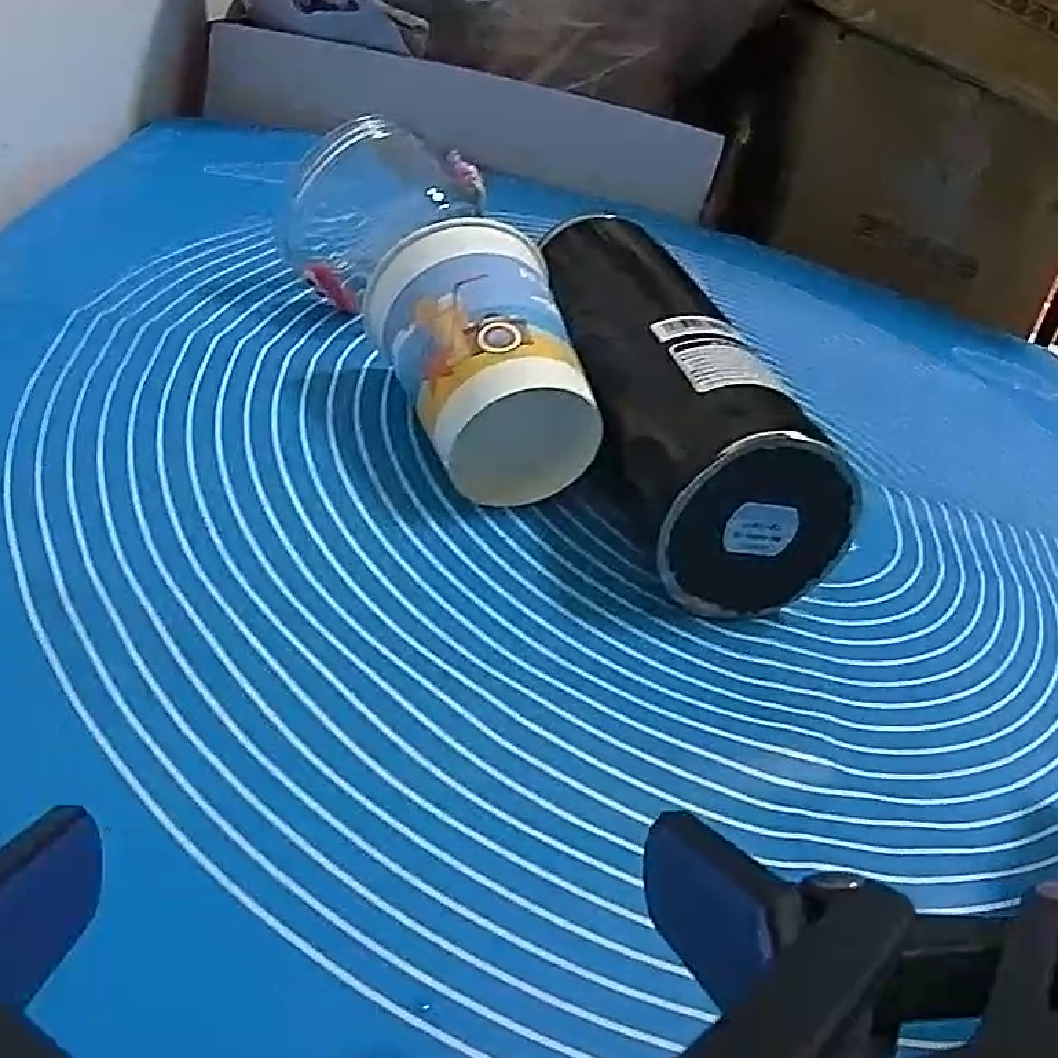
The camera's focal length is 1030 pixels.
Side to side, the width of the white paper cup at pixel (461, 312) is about 5.6 cm.
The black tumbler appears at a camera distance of 28.4 cm.
